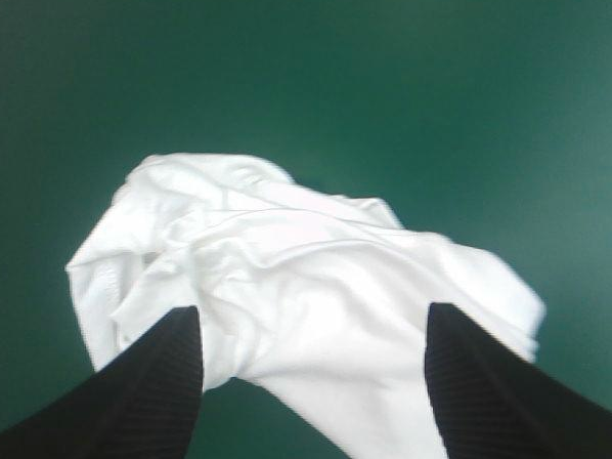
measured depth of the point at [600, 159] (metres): 0.249
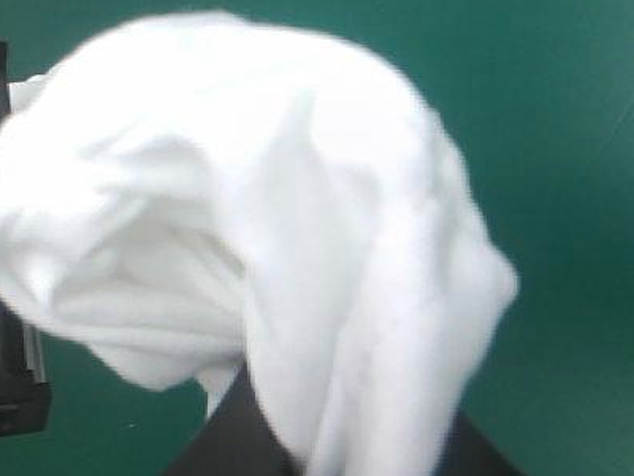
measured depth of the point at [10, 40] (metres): 0.389
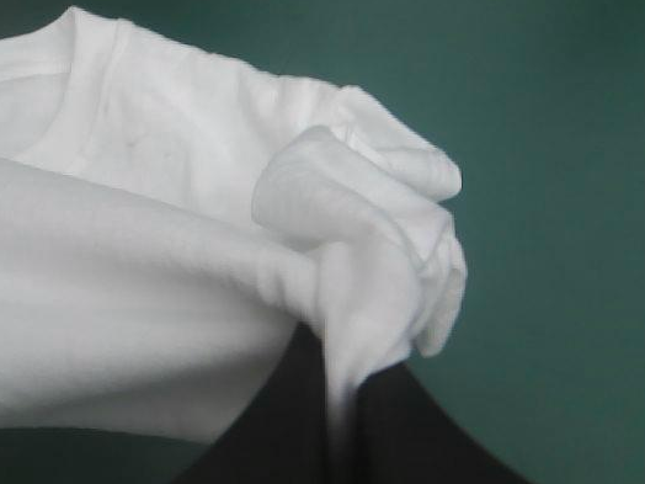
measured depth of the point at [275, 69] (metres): 0.296
